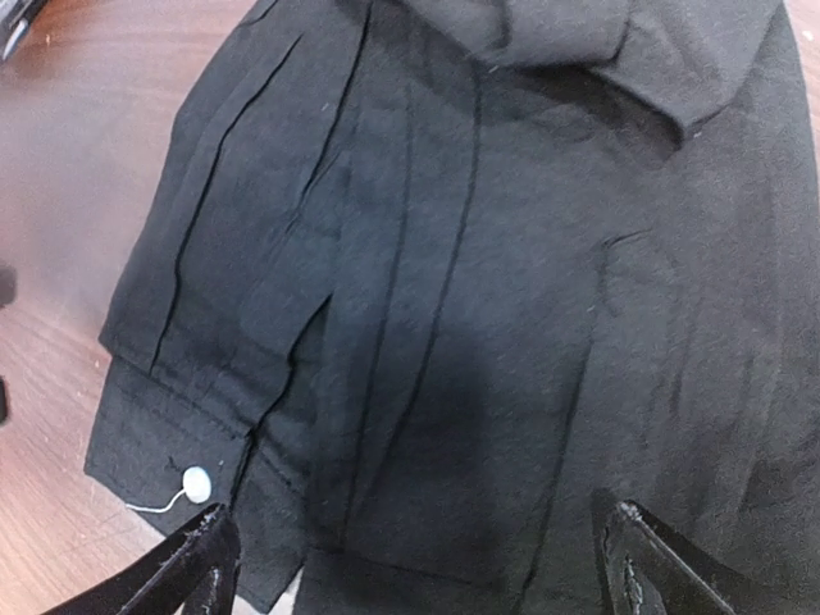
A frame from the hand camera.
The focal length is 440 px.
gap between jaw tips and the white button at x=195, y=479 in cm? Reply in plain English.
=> About 7.8 cm from the white button at x=195, y=479.
